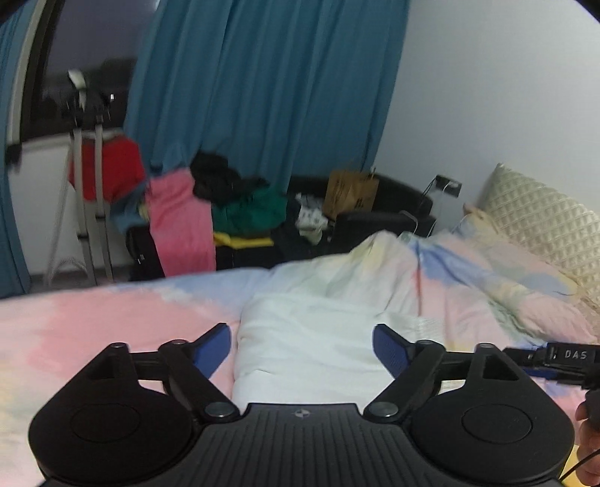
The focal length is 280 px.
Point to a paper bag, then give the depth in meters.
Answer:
[352,193], 1.597 meters

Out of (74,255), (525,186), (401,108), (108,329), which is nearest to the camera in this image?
(108,329)

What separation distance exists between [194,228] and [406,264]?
2.760 feet

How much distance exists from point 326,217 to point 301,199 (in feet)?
0.603

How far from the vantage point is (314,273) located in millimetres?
677

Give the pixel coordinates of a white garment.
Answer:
(308, 345)

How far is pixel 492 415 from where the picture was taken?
1.97 inches

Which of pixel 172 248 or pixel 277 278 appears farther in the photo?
pixel 172 248

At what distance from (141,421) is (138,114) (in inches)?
60.37

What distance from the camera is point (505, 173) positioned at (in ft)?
3.586

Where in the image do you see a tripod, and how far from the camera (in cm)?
(99, 180), 94.2 cm

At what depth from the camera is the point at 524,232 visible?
3.305ft

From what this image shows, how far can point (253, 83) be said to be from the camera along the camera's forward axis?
132.7cm

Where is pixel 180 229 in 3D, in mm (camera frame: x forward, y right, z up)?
(1106, -504, 128)

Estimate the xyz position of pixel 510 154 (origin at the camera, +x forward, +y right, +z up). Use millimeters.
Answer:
(1100, 1113, 558)

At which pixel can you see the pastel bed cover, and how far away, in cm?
[94,329], 37.7 cm

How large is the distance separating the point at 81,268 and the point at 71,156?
0.914m

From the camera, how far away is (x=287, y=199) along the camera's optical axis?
1328mm

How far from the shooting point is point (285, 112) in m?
1.507

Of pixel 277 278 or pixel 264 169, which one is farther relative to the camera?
pixel 264 169

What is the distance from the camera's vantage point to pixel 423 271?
77.7cm

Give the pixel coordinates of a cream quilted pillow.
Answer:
(543,225)
